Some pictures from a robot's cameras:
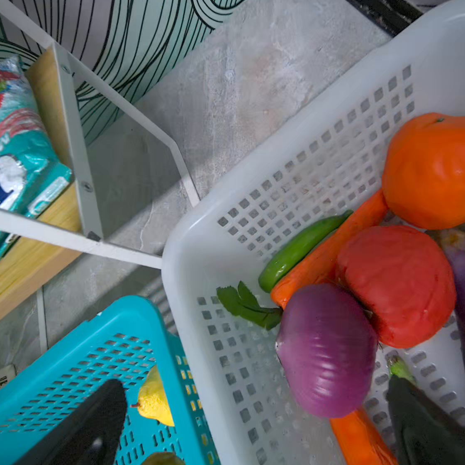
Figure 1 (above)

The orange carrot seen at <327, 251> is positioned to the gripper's right.
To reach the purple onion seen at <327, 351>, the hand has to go right.
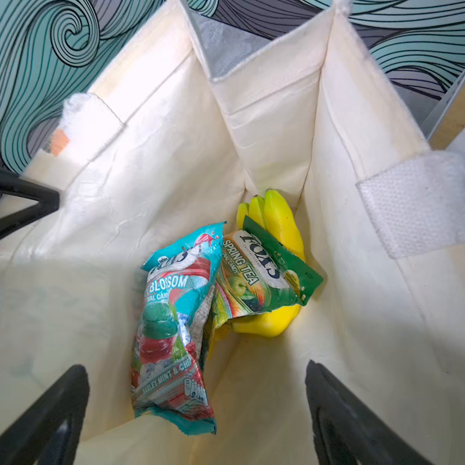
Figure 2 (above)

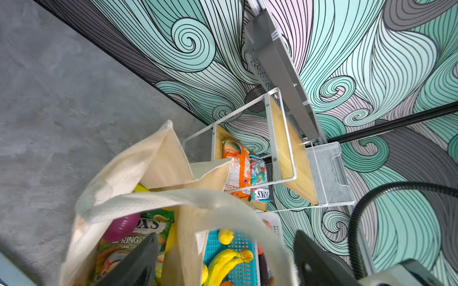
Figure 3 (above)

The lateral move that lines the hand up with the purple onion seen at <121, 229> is 17.5 cm to the left.
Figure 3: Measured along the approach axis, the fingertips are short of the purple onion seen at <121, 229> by 12.5 cm.
